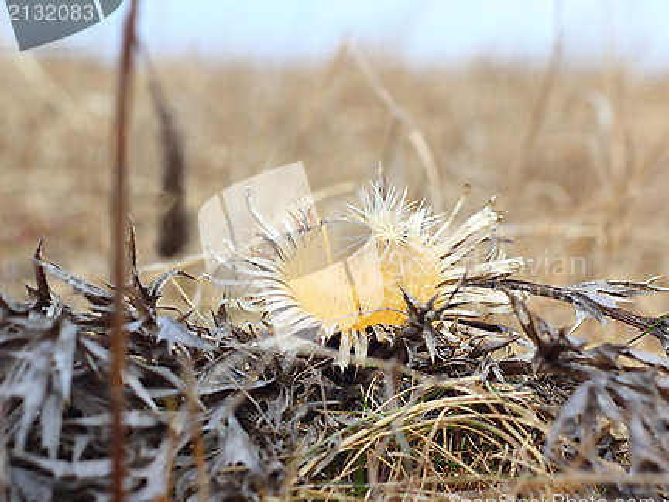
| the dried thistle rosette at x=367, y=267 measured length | 0.085 metres. |
